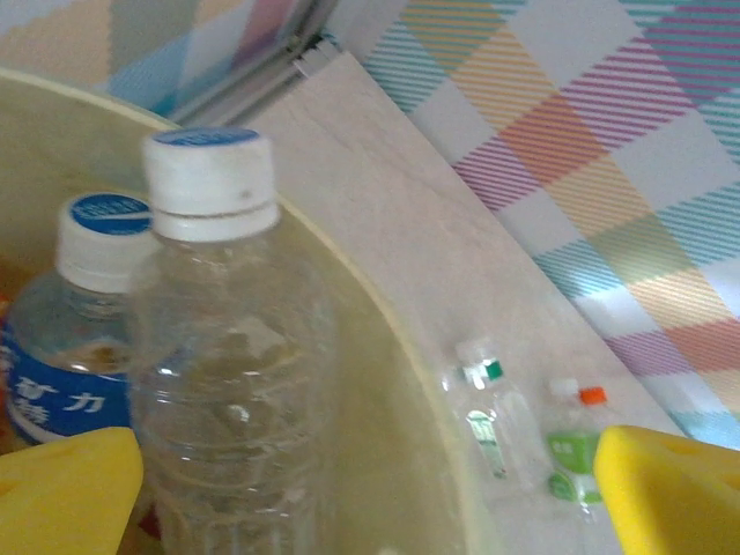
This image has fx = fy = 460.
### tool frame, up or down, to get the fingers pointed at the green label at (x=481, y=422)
down

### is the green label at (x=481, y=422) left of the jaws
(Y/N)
N.

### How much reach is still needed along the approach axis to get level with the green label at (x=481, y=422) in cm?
30.1

